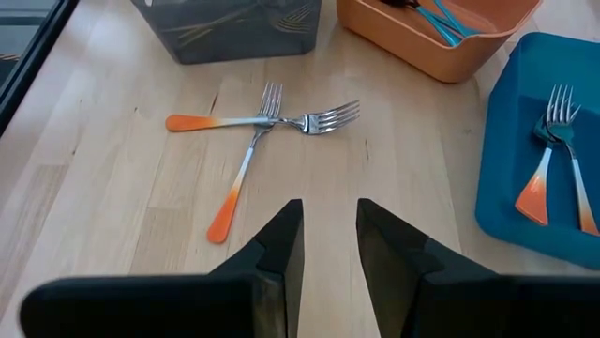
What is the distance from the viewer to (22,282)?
0.849ft

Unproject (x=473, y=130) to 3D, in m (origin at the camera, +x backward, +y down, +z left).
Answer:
(-0.307, -0.041, -0.177)

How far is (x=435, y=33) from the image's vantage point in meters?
0.362

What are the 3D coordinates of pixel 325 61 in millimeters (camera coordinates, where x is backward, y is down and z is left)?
(-358, -128, -32)

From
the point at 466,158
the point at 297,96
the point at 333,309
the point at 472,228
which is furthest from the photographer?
the point at 297,96

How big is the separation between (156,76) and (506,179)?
0.368m

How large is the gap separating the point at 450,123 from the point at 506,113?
59 mm

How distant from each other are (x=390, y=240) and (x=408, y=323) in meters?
0.018

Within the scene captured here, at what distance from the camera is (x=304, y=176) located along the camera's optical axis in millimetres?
292

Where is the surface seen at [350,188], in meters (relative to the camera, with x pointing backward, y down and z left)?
(-0.285, 0.017, -0.048)

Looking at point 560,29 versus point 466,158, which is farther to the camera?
point 560,29

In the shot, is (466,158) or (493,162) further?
(466,158)

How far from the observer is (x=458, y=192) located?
0.278m

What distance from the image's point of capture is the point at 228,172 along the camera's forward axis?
0.298 m

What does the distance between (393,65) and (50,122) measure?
1.285 ft

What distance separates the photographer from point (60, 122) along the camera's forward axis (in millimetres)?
335

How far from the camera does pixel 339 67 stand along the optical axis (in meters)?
0.353

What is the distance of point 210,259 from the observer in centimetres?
26.1

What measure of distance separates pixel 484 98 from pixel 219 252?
1.019 feet

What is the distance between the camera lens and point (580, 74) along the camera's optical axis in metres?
0.287

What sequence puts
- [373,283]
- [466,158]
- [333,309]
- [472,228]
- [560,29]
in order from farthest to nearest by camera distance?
[560,29] → [466,158] → [472,228] → [333,309] → [373,283]

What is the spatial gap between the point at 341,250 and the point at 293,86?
18.6 cm

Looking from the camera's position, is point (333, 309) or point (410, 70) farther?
point (410, 70)
